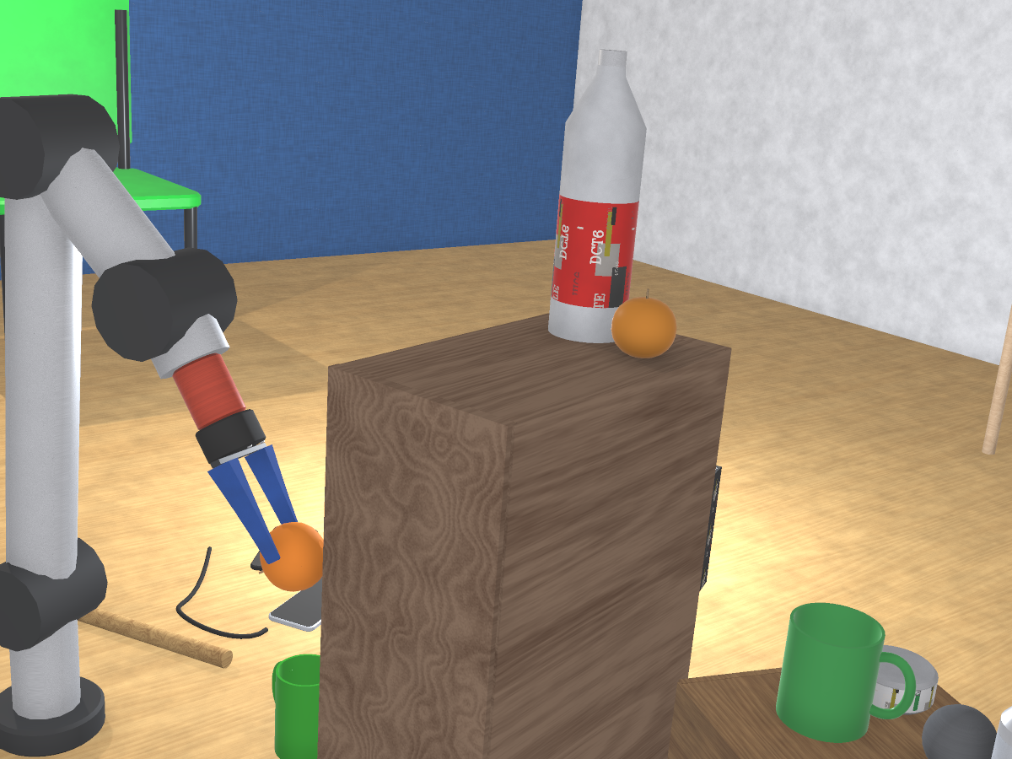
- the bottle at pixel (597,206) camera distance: 1.26m.
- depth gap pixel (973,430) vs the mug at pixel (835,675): 1.72m.
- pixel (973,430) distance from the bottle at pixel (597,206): 1.91m.
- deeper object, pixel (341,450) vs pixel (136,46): Pixel (136,46).
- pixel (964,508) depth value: 2.35m.
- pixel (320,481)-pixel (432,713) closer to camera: Pixel (432,713).
